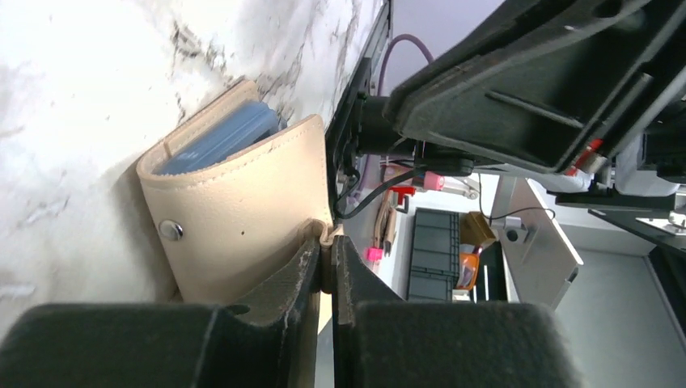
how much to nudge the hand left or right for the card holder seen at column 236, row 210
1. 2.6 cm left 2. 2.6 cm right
1. 2.6 cm left
